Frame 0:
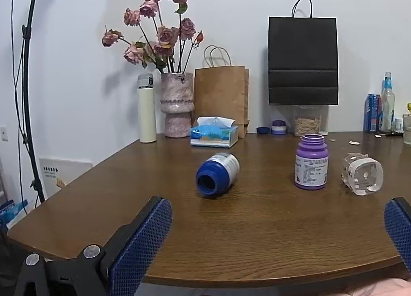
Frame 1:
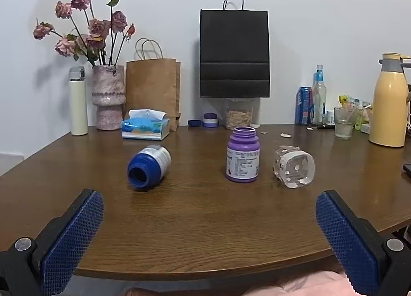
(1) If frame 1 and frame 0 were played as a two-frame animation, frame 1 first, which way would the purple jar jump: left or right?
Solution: right
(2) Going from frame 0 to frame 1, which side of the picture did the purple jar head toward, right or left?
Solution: left
